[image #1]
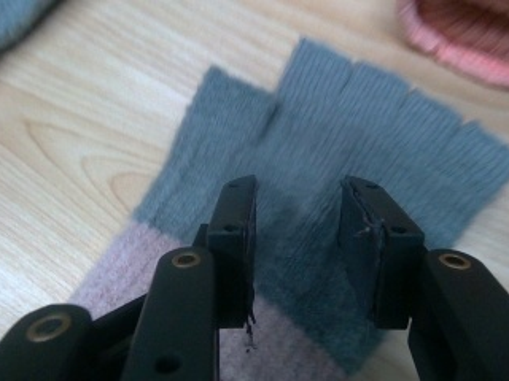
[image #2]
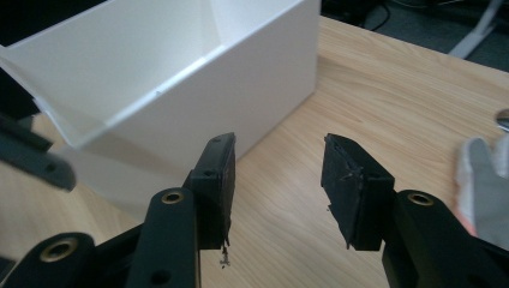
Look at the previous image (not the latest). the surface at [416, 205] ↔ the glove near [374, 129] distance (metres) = 0.028
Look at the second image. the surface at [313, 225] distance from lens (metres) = 0.261
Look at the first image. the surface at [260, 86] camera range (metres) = 0.146
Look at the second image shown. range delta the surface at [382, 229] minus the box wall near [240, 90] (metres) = -0.180
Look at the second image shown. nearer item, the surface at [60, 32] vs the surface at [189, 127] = surface at [189, 127]
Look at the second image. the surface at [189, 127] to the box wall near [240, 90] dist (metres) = 0.062
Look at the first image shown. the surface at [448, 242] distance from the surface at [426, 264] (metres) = 0.047
